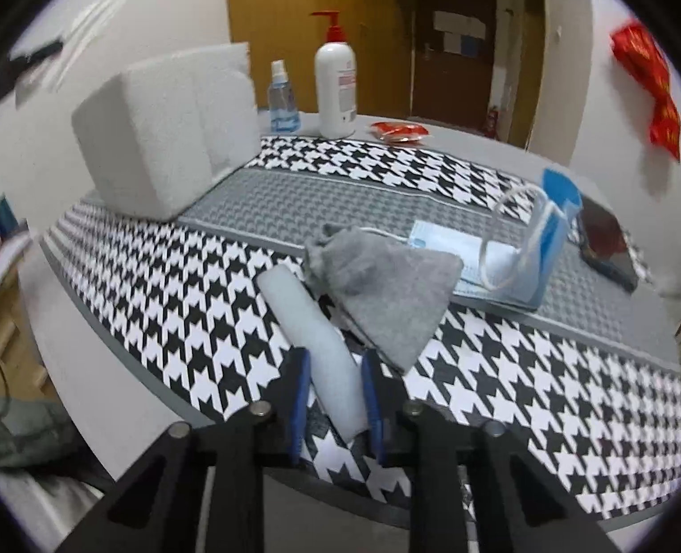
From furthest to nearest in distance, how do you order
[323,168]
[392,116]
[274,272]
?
[392,116] → [323,168] → [274,272]

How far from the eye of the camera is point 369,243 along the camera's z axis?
0.133 meters

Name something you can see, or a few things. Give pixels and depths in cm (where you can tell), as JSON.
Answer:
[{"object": "pale foam roll", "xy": [310, 334], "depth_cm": 13.1}, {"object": "table", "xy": [535, 383], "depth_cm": 11.3}, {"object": "grey cloth", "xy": [379, 281], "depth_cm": 13.7}, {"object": "blue face mask", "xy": [490, 259]}]

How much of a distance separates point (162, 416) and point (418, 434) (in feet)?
0.414

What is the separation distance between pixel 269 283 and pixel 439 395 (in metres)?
0.111

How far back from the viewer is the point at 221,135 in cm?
25.3

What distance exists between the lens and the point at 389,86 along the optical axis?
2203 mm

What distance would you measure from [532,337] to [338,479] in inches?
5.30

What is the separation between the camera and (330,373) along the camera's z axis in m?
0.117

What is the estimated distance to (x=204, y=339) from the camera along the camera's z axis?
0.142 m

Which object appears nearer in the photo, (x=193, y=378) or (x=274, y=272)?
(x=193, y=378)

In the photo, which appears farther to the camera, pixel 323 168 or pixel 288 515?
pixel 323 168

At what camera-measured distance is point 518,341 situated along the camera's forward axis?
0.133m

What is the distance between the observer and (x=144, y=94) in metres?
0.144

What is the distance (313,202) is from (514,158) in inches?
13.38

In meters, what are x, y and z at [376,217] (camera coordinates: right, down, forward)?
(0.029, -0.048, 0.217)

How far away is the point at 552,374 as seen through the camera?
11.5 centimetres

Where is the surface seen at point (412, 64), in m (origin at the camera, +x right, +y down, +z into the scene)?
(0.966, -2.804, 2.714)
